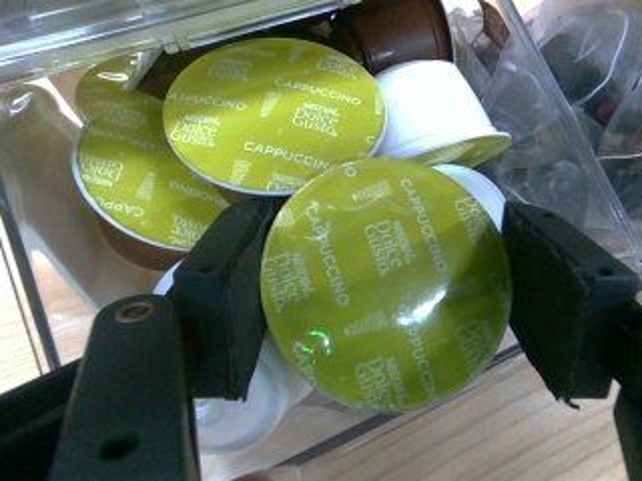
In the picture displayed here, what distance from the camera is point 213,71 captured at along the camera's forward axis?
111 mm

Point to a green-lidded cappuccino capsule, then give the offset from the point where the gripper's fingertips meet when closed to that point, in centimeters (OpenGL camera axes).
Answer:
(390, 281), offset (-0.1, -1.2, 2.7)

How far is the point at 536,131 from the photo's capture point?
5.36 inches

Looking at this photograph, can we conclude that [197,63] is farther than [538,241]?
Yes

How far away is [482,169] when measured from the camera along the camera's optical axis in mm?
137

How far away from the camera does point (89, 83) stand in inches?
5.73

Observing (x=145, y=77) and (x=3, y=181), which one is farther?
(x=145, y=77)

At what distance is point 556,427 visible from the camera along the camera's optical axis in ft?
0.489

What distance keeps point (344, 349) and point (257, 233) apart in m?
0.027

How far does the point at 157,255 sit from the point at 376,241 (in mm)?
66

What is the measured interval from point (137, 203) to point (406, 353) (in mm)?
76

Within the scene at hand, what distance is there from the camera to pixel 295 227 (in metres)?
0.083

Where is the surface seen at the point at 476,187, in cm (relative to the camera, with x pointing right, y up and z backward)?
(4.3, 1.5, -11.8)

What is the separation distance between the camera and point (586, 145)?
129 millimetres

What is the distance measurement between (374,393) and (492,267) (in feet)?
0.109

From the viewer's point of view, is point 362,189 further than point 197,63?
No

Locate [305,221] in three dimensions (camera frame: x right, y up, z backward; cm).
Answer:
(-0.3, 0.4, -8.3)

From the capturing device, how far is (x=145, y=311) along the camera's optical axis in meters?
0.072
